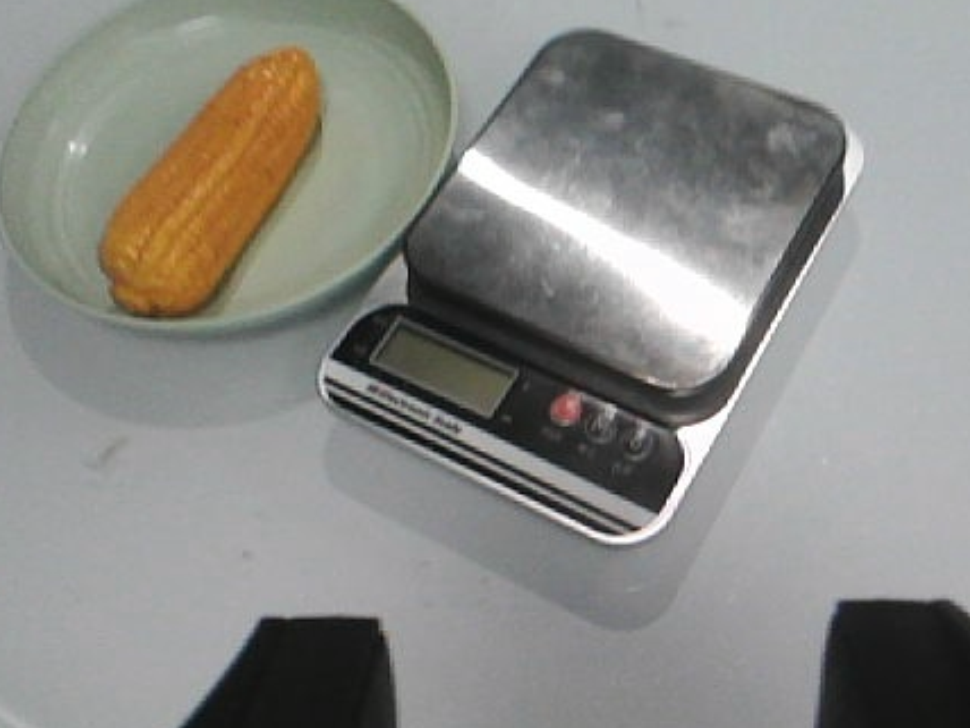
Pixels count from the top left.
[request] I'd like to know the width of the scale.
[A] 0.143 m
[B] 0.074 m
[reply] [A]
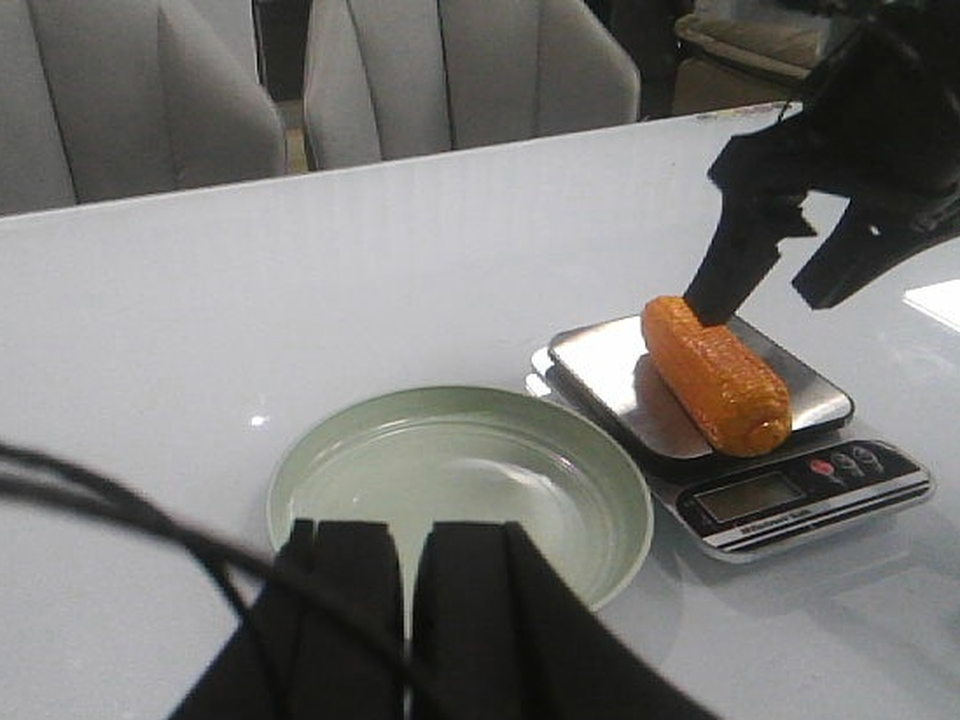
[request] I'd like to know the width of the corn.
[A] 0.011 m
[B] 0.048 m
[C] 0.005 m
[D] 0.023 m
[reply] [B]
